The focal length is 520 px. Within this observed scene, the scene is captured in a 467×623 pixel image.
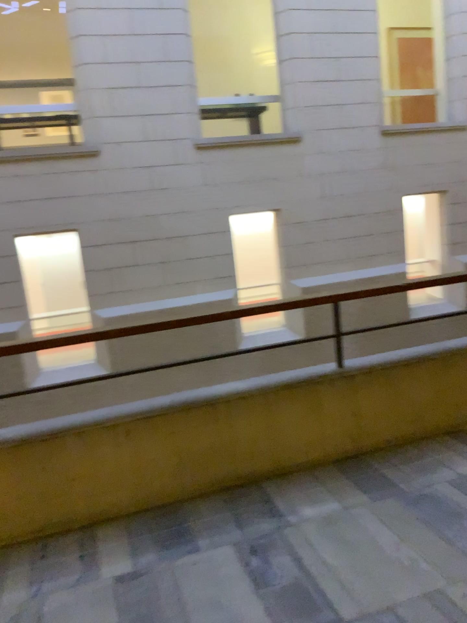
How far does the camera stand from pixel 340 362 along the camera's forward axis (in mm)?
3012

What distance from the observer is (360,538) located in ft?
7.13

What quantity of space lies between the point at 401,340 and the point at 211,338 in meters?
1.20

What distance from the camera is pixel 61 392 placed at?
2.66 m

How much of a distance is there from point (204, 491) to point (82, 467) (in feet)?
2.07

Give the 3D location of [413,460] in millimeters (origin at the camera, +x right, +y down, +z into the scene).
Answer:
(961, 823, 2752)

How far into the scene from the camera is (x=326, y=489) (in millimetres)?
2580

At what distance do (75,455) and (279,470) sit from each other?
1.08m

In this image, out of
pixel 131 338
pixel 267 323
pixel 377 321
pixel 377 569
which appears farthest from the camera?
pixel 377 321

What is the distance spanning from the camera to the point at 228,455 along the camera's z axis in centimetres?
276

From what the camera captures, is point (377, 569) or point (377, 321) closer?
point (377, 569)

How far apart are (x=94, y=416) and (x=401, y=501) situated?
4.96 feet

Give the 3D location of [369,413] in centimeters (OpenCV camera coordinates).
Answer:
(79, 63, 300)

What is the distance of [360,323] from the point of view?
120 inches

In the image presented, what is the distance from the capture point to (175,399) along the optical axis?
2.64 meters

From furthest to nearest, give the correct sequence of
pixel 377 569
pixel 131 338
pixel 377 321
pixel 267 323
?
pixel 377 321 > pixel 267 323 > pixel 131 338 > pixel 377 569

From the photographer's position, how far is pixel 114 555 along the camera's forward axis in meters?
2.25

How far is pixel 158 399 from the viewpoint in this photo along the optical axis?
2648 mm

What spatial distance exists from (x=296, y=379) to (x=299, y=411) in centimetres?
18

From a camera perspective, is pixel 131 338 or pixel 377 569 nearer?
pixel 377 569

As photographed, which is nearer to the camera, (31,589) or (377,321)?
(31,589)

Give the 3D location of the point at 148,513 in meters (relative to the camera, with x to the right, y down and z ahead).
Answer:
(-0.41, 1.03, 2.56)

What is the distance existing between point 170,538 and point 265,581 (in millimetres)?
529
